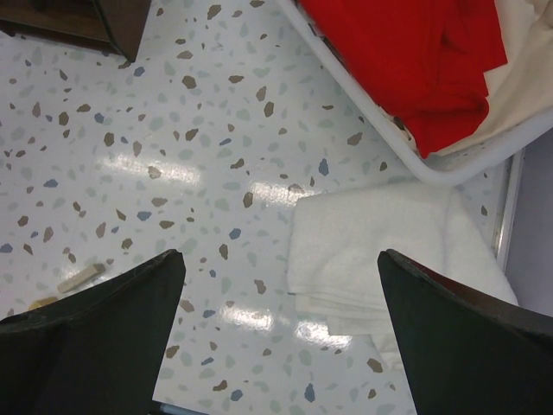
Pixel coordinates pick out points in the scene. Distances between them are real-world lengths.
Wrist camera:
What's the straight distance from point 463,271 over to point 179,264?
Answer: 35.6 centimeters
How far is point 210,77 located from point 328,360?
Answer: 38.8 centimeters
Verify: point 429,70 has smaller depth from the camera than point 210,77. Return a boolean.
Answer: True
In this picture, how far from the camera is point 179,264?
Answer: 14.2 centimeters
